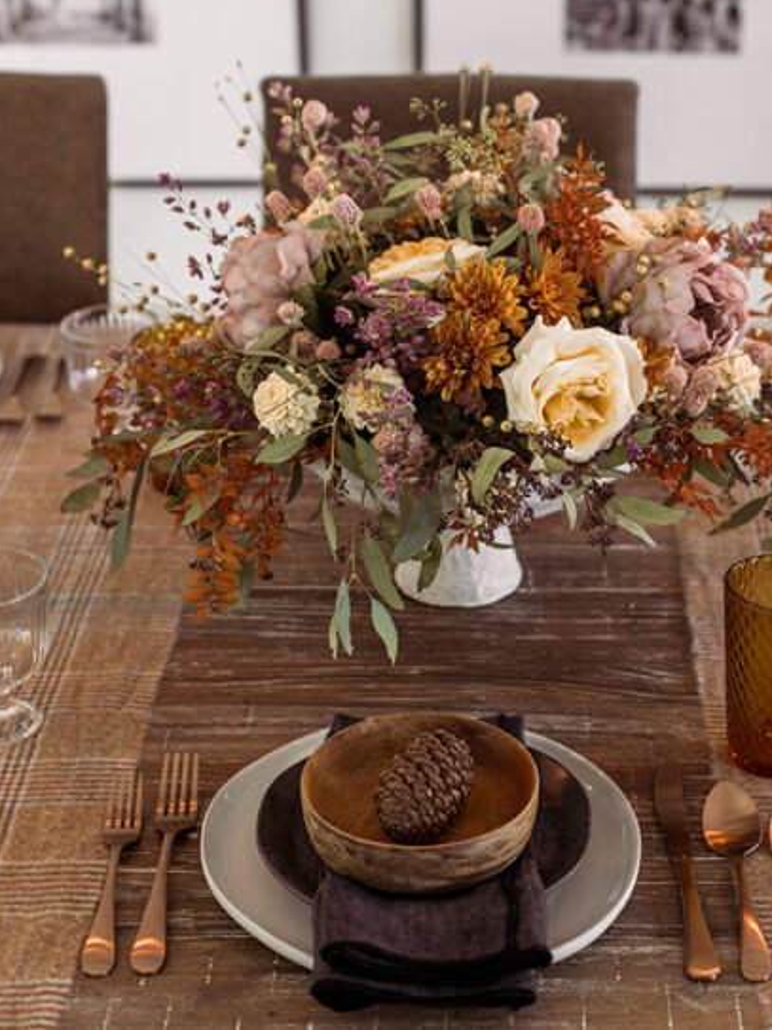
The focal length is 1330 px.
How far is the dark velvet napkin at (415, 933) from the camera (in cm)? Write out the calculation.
Opposite edges: (312, 928), (545, 928)
Physical size ~ 13.3 cm
Apparent size = 545 - 312 = 233 px
Distance = focal length * physical size / apparent size = 1330 * 13.3 / 233 = 75.9 cm
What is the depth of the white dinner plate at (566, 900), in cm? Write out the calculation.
Opposite edges: (200, 848), (641, 848)
Physical size ~ 28.8 cm
Apparent size = 641 - 200 = 441 px
Distance = focal length * physical size / apparent size = 1330 * 28.8 / 441 = 86.9 cm
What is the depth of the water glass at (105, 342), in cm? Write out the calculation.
Opposite edges: (144, 313), (78, 397)
Physical size ~ 12.7 cm
Apparent size = sqrt((144 - 78)**2 + (397 - 313)**2) = 107 px
Distance = focal length * physical size / apparent size = 1330 * 12.7 / 107 = 157.9 cm
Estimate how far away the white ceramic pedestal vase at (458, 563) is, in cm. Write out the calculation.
Opposite edges: (394, 580), (521, 564)
Physical size ~ 11.7 cm
Apparent size = sqrt((521 - 394)**2 + (580 - 564)**2) = 128 px
Distance = focal length * physical size / apparent size = 1330 * 11.7 / 128 = 121.6 cm
